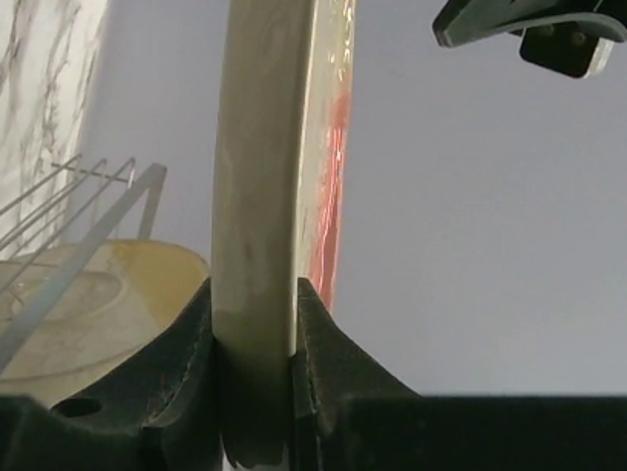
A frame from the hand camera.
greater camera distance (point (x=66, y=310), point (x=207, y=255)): point (x=207, y=255)
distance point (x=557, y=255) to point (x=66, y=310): 56.6 centimetres
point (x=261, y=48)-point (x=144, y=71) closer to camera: point (x=261, y=48)
